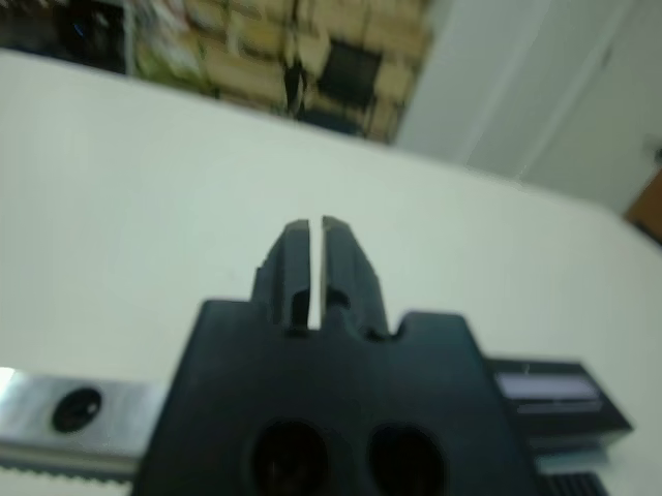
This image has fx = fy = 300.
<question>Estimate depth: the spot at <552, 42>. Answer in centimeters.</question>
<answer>195.9 centimeters.</answer>
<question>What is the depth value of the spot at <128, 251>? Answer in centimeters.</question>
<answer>24.4 centimeters.</answer>
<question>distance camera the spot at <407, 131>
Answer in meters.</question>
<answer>2.490 meters.</answer>
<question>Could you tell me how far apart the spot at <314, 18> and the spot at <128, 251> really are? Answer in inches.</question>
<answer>97.8 inches.</answer>
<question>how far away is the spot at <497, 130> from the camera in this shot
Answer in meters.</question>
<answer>2.309 meters.</answer>
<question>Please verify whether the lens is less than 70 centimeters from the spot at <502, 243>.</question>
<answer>Yes.</answer>
